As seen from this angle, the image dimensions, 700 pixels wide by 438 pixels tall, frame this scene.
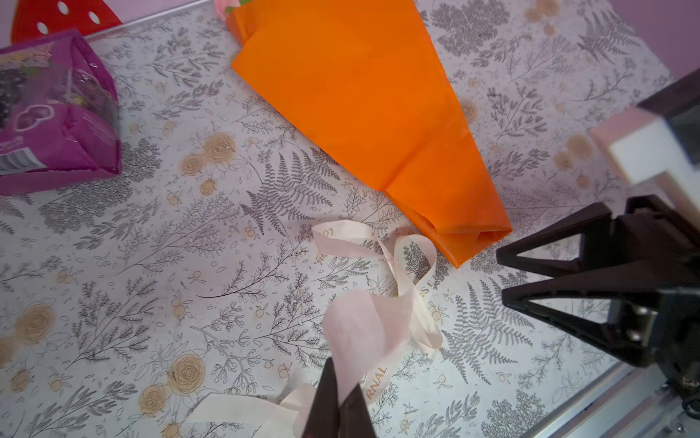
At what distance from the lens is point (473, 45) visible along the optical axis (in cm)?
40.6

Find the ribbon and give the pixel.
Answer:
[364,326]

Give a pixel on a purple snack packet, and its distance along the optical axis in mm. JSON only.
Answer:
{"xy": [57, 113], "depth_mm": 266}

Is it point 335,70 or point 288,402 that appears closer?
point 288,402

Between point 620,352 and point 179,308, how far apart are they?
39.3cm

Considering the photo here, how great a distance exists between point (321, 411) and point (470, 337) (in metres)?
0.296

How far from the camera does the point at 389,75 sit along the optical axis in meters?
0.349

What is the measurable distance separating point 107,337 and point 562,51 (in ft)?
2.512

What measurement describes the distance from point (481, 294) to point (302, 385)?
0.797 ft

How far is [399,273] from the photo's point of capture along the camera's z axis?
31.2cm

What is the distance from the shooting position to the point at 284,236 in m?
0.316

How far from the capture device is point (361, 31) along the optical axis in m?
0.352

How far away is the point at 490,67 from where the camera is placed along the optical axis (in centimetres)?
39.7

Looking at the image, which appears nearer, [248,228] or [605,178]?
[248,228]

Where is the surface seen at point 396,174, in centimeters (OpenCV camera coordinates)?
(7.2, -6.6, 31.0)

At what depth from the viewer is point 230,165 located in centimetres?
33.4

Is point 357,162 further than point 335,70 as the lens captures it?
No

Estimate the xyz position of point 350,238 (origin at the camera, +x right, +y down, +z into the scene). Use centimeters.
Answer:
(1.3, 1.1, 32.0)

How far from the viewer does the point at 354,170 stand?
0.317m
